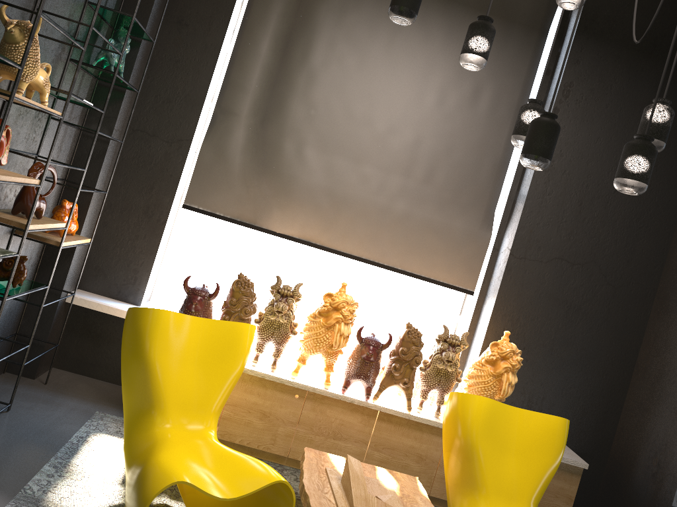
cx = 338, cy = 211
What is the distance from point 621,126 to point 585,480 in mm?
2500

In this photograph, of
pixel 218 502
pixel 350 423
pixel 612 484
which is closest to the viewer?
pixel 218 502

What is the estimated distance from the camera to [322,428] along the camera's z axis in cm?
355

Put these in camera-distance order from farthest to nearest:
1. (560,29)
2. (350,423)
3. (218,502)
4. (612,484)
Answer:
(560,29) → (612,484) → (350,423) → (218,502)

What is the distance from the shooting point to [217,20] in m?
4.10

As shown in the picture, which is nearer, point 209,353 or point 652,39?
point 209,353

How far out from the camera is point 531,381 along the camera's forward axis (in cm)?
407

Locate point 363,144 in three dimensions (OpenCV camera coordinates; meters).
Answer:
(0.18, -0.48, 4.19)

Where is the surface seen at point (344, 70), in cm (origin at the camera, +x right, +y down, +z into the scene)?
(4, -100, 417)

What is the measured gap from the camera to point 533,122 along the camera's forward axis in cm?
237

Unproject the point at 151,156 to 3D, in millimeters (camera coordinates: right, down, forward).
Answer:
(-1297, -378, 4062)

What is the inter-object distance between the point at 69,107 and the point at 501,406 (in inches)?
115

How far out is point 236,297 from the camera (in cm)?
345

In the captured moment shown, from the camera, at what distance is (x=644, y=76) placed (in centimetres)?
413

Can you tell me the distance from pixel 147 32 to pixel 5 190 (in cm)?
124

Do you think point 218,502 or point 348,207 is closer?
point 218,502

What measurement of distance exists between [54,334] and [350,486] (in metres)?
2.28

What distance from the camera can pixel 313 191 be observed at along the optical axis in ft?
13.6

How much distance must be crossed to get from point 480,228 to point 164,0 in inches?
107

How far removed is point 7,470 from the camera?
2.65 meters

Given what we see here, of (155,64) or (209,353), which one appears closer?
(209,353)

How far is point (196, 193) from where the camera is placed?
4.09 m

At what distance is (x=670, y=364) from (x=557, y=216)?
1.18 m
